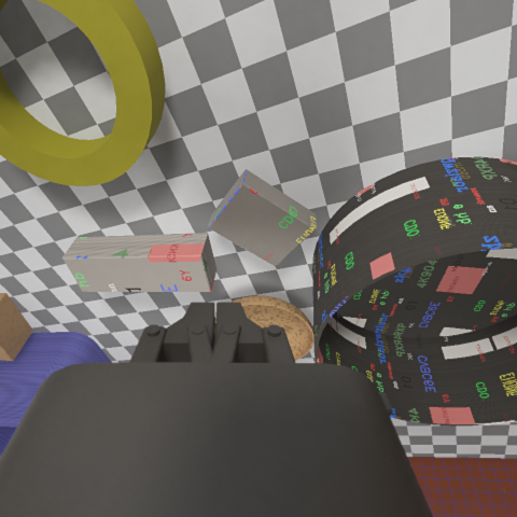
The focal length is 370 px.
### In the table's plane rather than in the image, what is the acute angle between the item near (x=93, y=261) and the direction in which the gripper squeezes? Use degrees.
9 deg

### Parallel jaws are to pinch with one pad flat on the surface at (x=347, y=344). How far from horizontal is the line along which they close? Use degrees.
0 deg

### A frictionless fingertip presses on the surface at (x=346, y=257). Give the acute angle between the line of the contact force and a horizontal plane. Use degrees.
0 deg

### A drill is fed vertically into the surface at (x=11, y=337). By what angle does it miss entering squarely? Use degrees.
90 deg

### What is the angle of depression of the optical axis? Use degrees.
48 deg

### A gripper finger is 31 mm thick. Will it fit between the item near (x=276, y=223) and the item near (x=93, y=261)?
no

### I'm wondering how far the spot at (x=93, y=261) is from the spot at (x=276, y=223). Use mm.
132 mm

